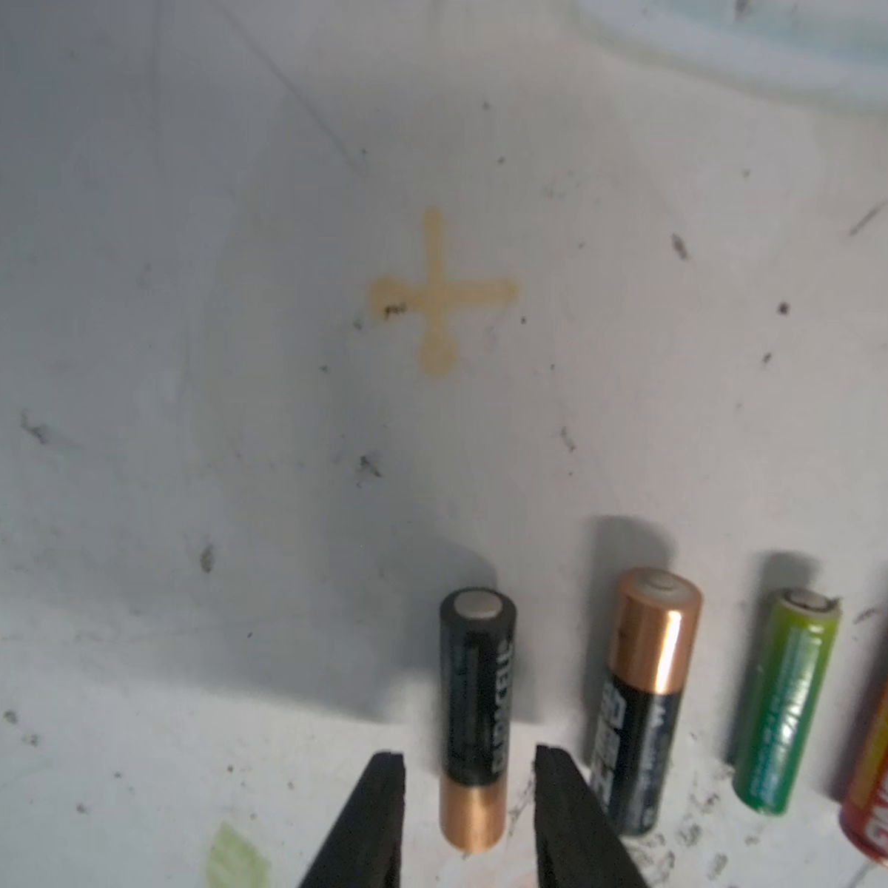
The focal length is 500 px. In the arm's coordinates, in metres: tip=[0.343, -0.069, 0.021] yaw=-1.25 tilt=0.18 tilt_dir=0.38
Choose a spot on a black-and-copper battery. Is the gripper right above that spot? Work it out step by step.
Black-and-copper battery: pixel (473, 715)
Going straight down, the gripper lands at: (470, 751)
Offset right in the image ≈ 0.001 m
Offset up in the image ≈ 0.010 m
Image right, in the arm's axes = (cos(yaw), sin(yaw)) = (cos(-1.25), sin(-1.25)) = (0.315, -0.949)
Image up, in the arm's axes = (-sin(yaw), cos(yaw)) = (0.949, 0.315)
Move = offset right × image right + offset up × image up = 0.001 × (0.315, -0.949) + 0.010 × (0.949, 0.315) = (0.010, 0.002) m
Target = tip + move = (0.343, -0.069) + (0.010, 0.002) = (0.353, -0.067) m
Length of the move = √(0.010² + 0.002²) = 0.010 m
Lined up (within 0.02 m)? 0.010 < 0.02, so yes
